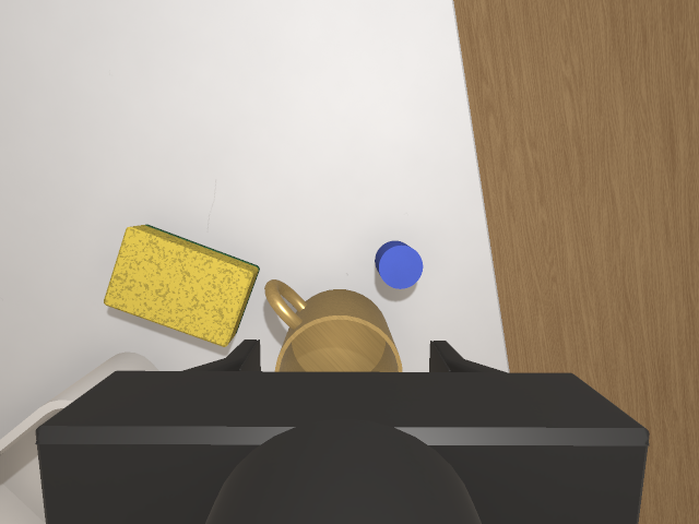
Depth of the mug at (332, 335) from the viewer? Use a full sentence. -> The distance from the camera to the mug at (332, 335) comes out to 35.8 cm.
quick q: the sponge at (180, 284) under 70 cm from the cam? (yes/no) -> yes
camera to the cylinder at (399, 264) distance pls
Use a full sentence. -> The distance from the camera to the cylinder at (399, 264) is 31.8 cm.
Which is the more faraway one, pixel (534, 236) or pixel (367, 170)? Tell me briefly. -> For pixel (534, 236) versus pixel (367, 170), the deeper object is pixel (534, 236).
Which has the lower depth value, pixel (223, 49) or pixel (648, 416)? Use a full sentence. -> Between pixel (223, 49) and pixel (648, 416), the lens is nearest to pixel (223, 49).
For this image, determine the depth of pixel (678, 23). Use a full sentence. -> Seen from the camera, pixel (678, 23) lies at a depth of 100.6 cm.
What depth would a depth sensor at the camera report for pixel (126, 141)? Use a full sentence. -> From where the picture was taken, pixel (126, 141) is about 33.1 cm away.
Estimate, in the real 3D scene, the distance from the mug at (332, 335) to pixel (648, 416). Use a full sentence. -> The mug at (332, 335) and pixel (648, 416) sit about 126.4 cm from each other.
